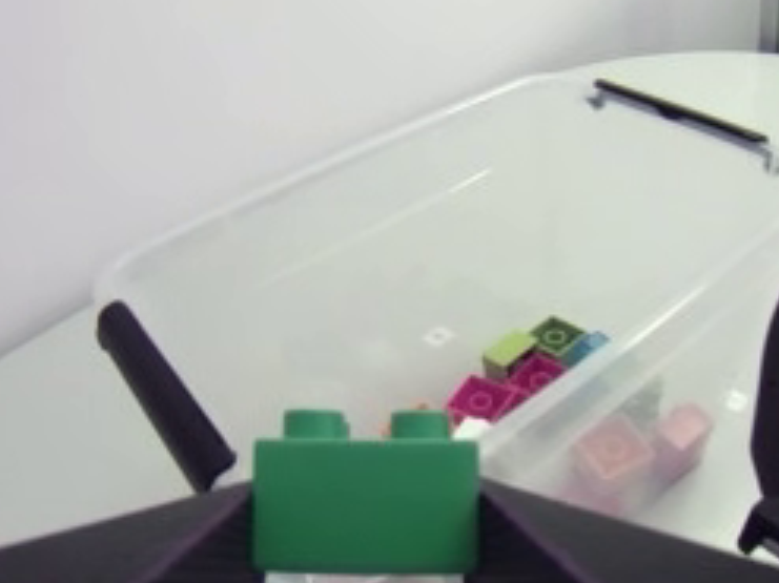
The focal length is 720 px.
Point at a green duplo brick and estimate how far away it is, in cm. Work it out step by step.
Pixel: (361, 502)
Opposite edges: (253, 491), (474, 491)
Size in the image = 474 - 253 = 221 px
Real size ≈ 3.0 cm
Depth = focal length · real size / size in the image = 720 · 3.0 / 221 = 9.8 cm
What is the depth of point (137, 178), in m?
0.602
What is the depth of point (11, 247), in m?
0.549
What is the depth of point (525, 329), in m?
0.447
